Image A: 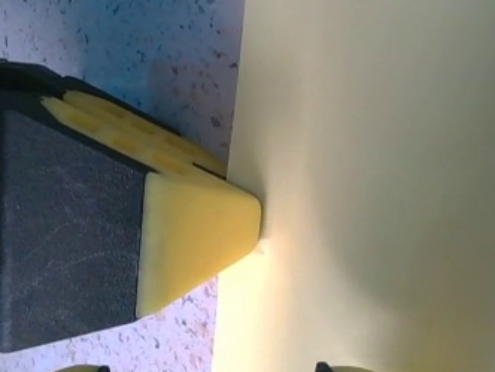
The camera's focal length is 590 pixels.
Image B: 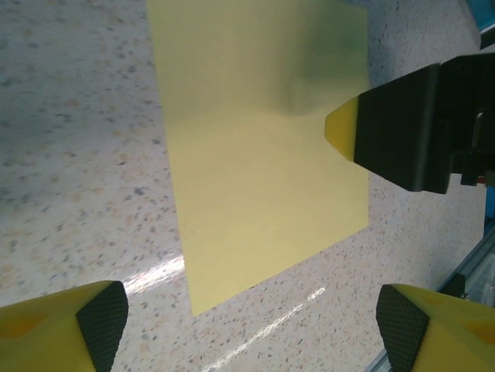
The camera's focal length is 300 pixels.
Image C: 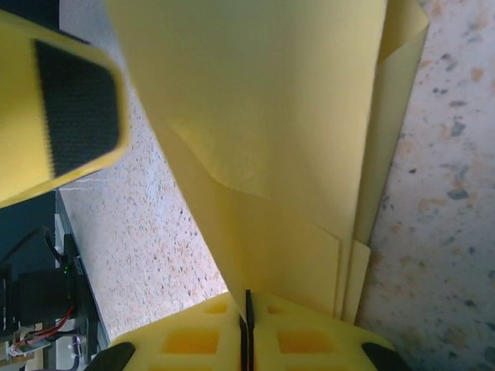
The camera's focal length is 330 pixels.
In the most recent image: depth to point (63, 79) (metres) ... 0.065
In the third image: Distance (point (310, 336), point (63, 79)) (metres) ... 0.073
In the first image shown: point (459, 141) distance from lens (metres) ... 0.119
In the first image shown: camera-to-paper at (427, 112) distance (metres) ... 0.123
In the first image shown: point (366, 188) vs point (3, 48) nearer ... point (366, 188)
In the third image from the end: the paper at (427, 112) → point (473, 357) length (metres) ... 0.051
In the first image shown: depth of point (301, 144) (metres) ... 0.148
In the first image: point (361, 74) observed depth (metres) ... 0.133
